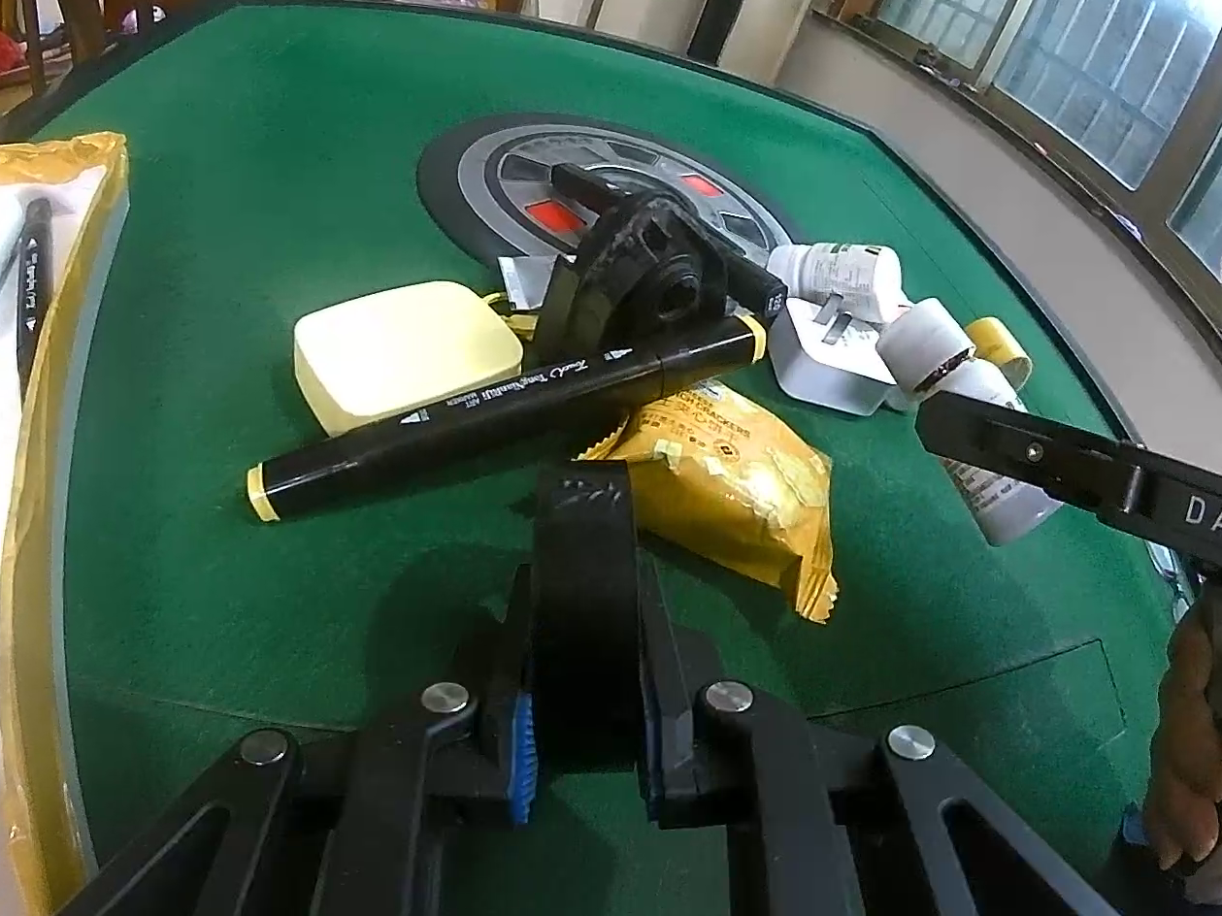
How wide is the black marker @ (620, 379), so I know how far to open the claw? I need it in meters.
0.015 m

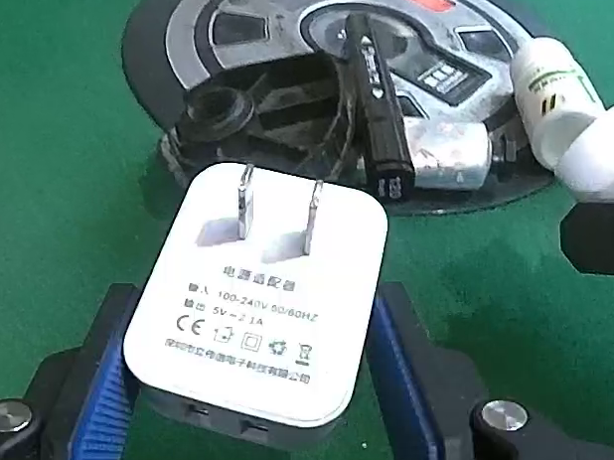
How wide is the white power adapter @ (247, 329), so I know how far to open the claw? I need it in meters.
0.039 m

